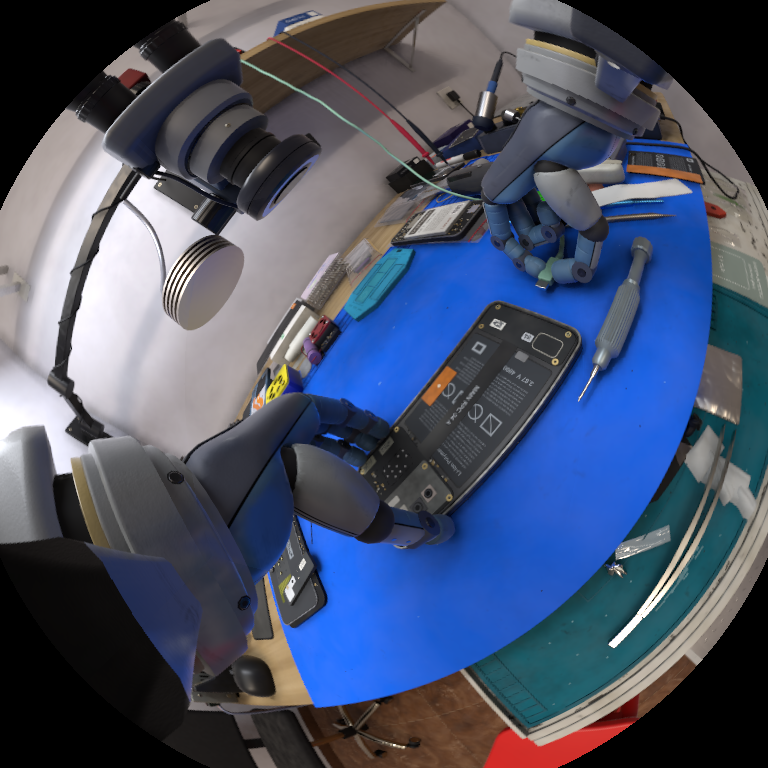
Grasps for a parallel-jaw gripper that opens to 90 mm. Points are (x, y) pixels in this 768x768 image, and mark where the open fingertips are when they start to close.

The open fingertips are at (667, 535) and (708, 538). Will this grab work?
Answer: Yes

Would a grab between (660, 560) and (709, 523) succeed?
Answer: No

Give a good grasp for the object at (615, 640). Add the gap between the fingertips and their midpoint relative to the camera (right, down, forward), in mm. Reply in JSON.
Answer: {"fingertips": [[672, 519], [697, 564]], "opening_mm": 46, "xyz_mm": [199, 105, 52]}

